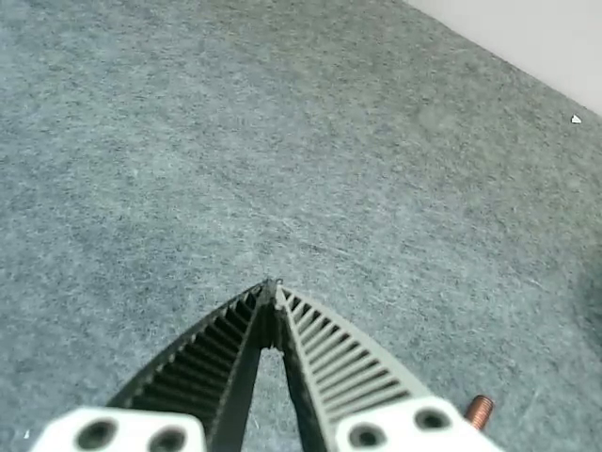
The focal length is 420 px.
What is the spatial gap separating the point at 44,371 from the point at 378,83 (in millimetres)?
297

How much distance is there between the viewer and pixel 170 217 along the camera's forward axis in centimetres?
23.5

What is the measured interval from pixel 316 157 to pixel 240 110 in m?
0.062

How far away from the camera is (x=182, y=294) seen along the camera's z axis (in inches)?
8.40

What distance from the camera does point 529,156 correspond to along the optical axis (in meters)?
0.341

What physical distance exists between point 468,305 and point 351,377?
18.4 centimetres

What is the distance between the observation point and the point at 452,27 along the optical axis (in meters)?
0.422

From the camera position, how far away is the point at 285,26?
0.358 m

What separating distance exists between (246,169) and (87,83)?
117 mm

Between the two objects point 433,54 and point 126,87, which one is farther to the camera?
point 433,54

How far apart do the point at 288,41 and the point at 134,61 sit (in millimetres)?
123

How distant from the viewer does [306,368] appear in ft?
0.308

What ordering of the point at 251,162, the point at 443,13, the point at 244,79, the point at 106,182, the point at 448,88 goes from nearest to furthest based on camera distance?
the point at 106,182
the point at 251,162
the point at 244,79
the point at 448,88
the point at 443,13

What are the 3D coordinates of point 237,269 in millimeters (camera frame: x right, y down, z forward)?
(-34, 24, 228)

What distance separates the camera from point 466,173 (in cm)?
31.2

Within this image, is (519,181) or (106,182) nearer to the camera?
(106,182)

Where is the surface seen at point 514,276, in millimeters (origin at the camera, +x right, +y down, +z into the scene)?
(136, 32, 271)

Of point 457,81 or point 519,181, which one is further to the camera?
point 457,81

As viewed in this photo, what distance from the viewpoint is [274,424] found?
0.192 m

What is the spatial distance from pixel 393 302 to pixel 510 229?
11.4cm

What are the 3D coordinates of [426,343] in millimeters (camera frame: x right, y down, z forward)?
(68, 64, 231)

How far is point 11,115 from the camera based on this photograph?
0.810 ft

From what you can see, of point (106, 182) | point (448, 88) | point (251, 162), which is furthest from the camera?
point (448, 88)
